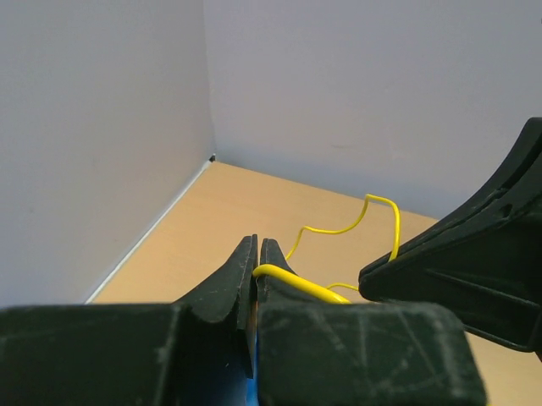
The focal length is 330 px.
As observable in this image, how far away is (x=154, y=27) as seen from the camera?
0.440 metres

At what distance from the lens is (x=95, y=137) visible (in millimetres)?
396

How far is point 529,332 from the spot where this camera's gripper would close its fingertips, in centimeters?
12.9

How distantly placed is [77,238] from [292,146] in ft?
1.284

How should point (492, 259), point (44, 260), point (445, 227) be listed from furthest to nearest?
point (44, 260) → point (445, 227) → point (492, 259)

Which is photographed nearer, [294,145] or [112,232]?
[112,232]

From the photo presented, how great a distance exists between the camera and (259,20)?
1.665 ft

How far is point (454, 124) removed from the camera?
0.506 meters

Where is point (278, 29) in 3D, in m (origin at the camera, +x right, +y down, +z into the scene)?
(0.007, -0.275, 0.506)

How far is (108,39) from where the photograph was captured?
14.83 inches

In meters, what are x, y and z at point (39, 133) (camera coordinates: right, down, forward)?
(-0.234, -0.075, 0.328)

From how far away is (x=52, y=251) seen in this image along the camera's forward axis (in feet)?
1.249

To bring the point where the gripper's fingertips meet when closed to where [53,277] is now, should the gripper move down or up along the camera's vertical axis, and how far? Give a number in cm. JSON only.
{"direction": "down", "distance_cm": 6.7}

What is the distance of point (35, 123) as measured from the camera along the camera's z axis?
0.321 meters

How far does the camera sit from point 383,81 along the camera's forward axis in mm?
503

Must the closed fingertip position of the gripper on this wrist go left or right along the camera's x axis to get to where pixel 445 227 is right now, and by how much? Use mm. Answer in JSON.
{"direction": "right", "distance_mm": 96}

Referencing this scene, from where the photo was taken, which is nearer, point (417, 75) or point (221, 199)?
point (417, 75)

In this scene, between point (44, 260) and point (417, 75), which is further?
point (417, 75)

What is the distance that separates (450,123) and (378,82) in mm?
128

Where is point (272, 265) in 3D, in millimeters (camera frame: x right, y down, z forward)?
(0, 18, 106)

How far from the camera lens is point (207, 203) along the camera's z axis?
1.970 feet

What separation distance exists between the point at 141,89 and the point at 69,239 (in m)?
0.217

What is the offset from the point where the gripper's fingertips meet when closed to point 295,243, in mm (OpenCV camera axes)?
(42, 41, 391)

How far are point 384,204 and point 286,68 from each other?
30.1 cm

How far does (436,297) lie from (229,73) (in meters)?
0.526

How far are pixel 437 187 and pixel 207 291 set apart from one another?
58.5 cm

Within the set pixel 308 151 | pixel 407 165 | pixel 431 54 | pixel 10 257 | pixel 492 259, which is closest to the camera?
pixel 492 259
